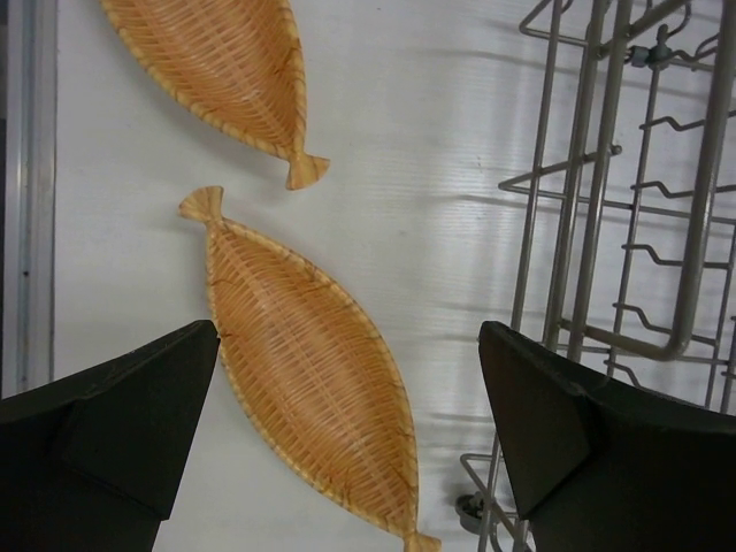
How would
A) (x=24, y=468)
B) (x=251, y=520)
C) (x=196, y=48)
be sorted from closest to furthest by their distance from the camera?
1. (x=24, y=468)
2. (x=196, y=48)
3. (x=251, y=520)

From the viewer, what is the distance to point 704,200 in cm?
14.3

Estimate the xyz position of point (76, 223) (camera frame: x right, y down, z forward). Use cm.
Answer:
(-20.7, -4.1, 31.4)

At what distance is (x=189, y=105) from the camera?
0.284m

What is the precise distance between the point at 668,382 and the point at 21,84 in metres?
0.567

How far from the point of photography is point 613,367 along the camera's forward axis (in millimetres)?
371

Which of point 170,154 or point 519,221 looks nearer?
point 170,154

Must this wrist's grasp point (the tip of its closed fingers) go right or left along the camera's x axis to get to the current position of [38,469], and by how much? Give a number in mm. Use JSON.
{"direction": "left", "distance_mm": 44}

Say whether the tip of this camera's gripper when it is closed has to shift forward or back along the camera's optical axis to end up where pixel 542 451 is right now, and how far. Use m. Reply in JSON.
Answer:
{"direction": "back", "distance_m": 0.051}

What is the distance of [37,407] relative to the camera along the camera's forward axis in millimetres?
76

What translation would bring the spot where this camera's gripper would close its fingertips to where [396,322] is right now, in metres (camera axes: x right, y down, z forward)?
(0.026, 0.015, 0.200)

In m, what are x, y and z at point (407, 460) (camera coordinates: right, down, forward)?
(0.026, 0.127, 0.319)

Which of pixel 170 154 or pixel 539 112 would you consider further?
pixel 539 112

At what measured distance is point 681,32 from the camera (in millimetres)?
344

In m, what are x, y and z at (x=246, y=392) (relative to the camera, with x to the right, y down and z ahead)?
(-0.085, 0.075, 0.307)

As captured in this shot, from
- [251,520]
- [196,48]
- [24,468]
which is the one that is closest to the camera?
[24,468]

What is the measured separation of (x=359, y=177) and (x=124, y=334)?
206 millimetres

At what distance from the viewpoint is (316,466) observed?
0.320 meters

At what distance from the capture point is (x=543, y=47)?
1.141 feet

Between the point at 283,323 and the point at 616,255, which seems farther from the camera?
the point at 616,255

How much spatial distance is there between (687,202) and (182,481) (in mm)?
457

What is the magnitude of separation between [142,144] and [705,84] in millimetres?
435

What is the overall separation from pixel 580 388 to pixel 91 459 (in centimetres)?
9.2

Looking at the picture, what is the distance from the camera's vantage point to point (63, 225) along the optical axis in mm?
313

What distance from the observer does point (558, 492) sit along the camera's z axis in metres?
0.091

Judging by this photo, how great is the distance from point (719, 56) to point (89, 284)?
0.365 meters

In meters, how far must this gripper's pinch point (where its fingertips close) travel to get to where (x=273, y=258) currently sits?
0.164
